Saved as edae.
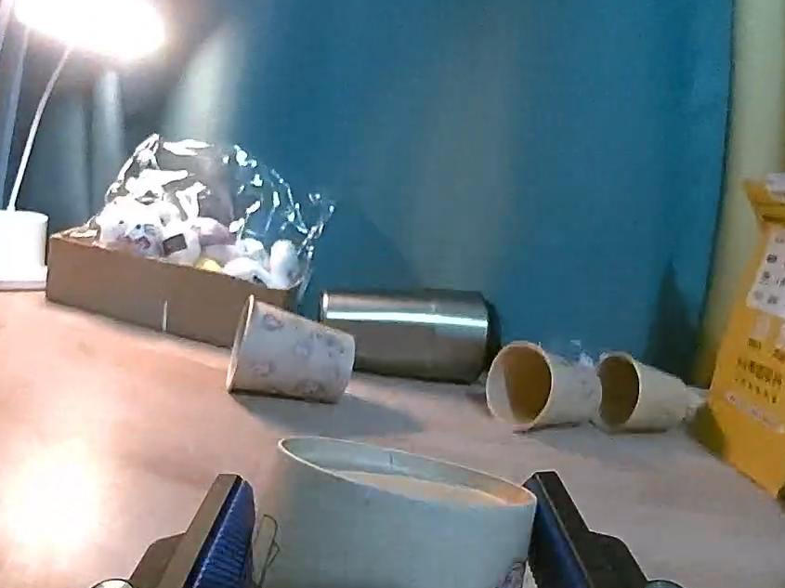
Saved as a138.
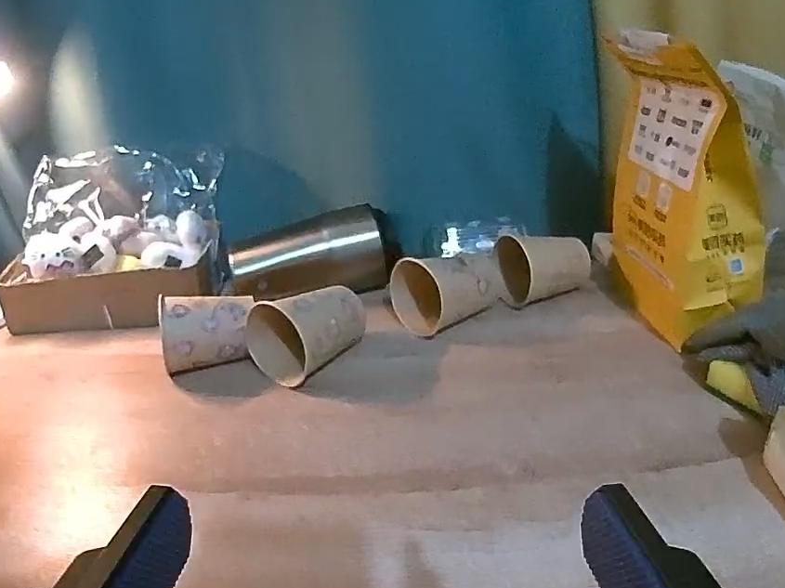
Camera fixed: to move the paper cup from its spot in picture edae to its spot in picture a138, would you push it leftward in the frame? no
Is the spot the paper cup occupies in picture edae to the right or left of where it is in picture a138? left
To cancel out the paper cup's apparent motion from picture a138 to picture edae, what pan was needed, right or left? left
